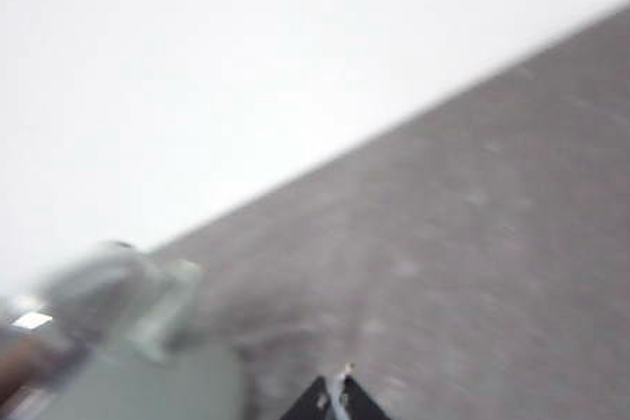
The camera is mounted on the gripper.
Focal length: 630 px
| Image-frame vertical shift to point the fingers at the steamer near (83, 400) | down |
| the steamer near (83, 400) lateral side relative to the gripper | left |
